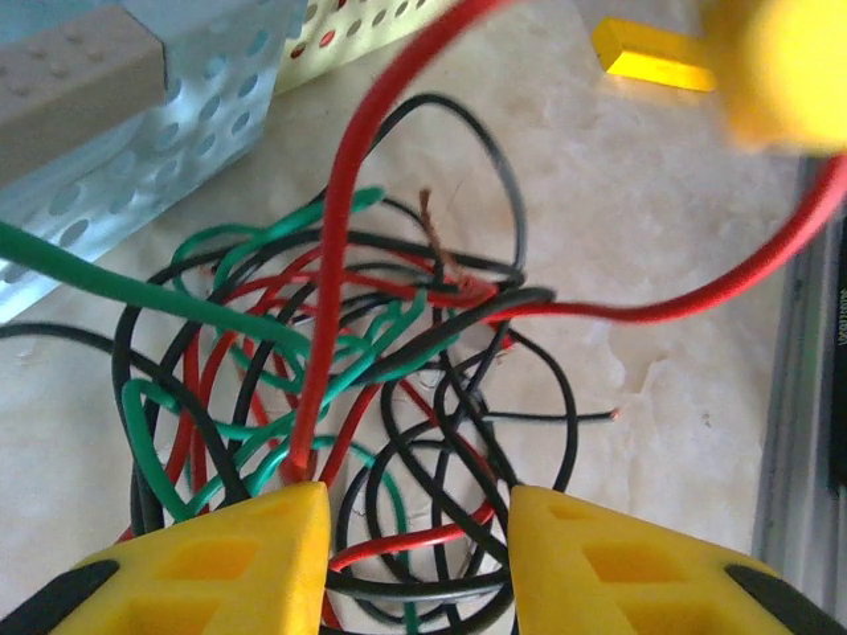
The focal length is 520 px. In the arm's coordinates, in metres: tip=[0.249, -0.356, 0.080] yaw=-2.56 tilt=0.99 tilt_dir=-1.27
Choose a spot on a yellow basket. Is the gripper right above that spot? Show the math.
Yellow basket: at (342, 29)
Spot straight below the gripper: (341, 535)
Offset right in the picture ~ -0.018 m
Offset up in the picture ~ 0.175 m
Picture right, in the arm's axes = (cos(yaw), sin(yaw)) = (cos(-2.56), sin(-2.56)) = (-0.836, -0.549)
Picture up, in the arm's axes = (-sin(yaw), cos(yaw)) = (0.549, -0.836)
Move = offset right * picture right + offset up * picture up = -0.018 * (-0.836, -0.549) + 0.175 * (0.549, -0.836) = (0.111, -0.136) m
Goal = tip + move = (0.249, -0.356) + (0.111, -0.136) = (0.360, -0.492) m
Length of the move = sqrt(0.111**2 + (-0.136)**2) = 0.176 m
Lined up (within 0.02 m)? 0.176 >= 0.02, so no
